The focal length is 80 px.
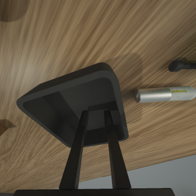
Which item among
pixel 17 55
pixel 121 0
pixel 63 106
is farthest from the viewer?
pixel 63 106

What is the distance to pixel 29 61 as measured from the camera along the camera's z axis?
8.3 centimetres

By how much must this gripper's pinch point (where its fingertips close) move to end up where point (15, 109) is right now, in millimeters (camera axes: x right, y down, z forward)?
(-132, -4, 7)

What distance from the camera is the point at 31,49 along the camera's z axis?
77 mm

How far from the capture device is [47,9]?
61mm

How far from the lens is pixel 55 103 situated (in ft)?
0.373

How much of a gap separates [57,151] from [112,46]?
28.5 cm

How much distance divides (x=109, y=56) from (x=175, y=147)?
12.04 inches

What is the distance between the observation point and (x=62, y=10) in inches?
2.42

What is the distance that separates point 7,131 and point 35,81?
0.507 ft

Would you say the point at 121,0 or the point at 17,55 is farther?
the point at 17,55

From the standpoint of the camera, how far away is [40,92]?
70 millimetres

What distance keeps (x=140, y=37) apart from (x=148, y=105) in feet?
0.310

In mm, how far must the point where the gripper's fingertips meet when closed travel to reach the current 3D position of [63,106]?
52

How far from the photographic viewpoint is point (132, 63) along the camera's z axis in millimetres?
85

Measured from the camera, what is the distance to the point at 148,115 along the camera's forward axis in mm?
135

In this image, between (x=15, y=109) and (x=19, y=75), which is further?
(x=15, y=109)

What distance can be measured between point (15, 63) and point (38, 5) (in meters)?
0.061

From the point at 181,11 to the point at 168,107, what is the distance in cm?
11.5

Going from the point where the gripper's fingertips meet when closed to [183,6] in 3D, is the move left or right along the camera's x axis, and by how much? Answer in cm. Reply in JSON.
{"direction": "right", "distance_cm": 7.1}

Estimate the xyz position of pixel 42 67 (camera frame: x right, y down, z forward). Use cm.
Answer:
(-6.3, -3.4, 8.7)

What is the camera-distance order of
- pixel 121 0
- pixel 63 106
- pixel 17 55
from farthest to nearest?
pixel 63 106 > pixel 17 55 > pixel 121 0

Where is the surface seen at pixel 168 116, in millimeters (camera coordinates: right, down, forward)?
(127, 33, 137)

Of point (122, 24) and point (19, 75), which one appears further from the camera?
point (19, 75)

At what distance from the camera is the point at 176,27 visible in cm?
6.8

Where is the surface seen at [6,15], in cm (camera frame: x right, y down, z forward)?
(-7.5, -6.8, 6.3)
